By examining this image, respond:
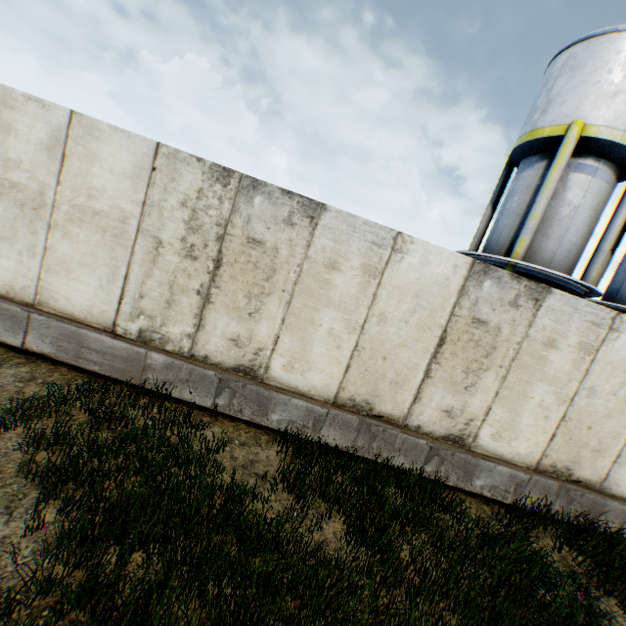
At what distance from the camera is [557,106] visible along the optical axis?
416 inches

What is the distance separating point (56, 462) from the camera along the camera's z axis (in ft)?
10.4

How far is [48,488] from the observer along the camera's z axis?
9.85 ft

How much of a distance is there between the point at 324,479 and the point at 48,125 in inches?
245

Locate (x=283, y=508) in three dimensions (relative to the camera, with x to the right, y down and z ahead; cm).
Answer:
(-37, 243, 390)

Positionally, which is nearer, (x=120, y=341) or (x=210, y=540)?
(x=210, y=540)

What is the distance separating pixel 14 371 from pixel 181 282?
2.74 meters

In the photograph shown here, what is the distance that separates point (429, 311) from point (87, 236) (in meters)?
5.30

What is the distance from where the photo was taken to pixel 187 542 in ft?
10.1

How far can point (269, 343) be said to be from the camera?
4.96 meters

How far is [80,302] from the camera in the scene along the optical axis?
4.83m

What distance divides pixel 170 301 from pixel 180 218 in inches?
49.7

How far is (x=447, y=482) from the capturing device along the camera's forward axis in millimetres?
5391

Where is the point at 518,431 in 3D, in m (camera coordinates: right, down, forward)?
(3.46, 2.00, 5.27)

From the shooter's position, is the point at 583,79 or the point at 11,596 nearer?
the point at 11,596

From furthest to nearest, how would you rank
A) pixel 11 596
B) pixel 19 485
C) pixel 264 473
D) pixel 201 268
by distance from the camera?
pixel 201 268, pixel 264 473, pixel 19 485, pixel 11 596

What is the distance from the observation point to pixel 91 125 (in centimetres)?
438

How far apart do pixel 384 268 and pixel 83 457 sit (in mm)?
4536

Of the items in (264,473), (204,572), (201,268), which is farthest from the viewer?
(201,268)

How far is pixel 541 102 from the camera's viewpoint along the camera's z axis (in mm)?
11203

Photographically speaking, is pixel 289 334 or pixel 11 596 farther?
pixel 289 334

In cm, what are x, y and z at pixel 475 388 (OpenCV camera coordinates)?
(266, 124, 512)

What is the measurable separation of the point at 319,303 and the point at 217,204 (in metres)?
2.09
